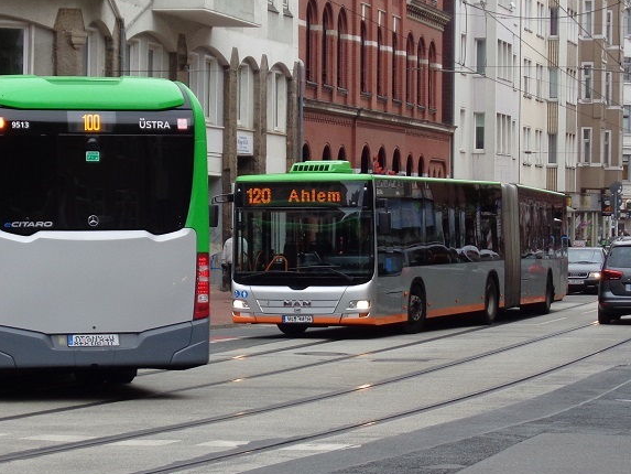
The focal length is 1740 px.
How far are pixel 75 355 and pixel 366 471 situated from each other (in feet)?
17.7

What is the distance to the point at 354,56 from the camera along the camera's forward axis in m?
57.8

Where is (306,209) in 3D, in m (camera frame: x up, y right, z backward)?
(0.44, -0.14, -28.18)

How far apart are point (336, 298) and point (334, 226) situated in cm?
116

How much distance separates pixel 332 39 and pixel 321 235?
1104 inches

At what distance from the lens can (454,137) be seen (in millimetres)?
73306

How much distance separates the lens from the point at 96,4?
35.4m

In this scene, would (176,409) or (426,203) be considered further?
(426,203)

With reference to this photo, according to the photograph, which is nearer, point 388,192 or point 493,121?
point 388,192

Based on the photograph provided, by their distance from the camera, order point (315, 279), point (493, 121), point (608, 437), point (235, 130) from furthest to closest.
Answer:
point (493, 121) → point (235, 130) → point (315, 279) → point (608, 437)

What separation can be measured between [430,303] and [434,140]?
39354 millimetres

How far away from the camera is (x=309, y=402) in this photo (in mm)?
16682

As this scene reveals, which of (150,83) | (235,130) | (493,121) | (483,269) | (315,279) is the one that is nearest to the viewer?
(150,83)

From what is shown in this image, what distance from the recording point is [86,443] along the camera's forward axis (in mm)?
12996

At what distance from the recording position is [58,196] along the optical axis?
16120 mm

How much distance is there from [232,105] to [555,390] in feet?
88.1

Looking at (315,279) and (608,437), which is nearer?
(608,437)

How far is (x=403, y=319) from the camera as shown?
29518 mm

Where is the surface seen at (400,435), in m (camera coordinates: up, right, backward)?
(-1.57, 0.67, -13.80)

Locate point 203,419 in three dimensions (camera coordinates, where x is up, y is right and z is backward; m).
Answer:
(-1.56, -0.96, -14.91)

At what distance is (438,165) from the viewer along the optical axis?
7110 cm

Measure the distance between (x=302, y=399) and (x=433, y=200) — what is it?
14426 millimetres

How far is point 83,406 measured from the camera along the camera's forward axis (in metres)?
16.3
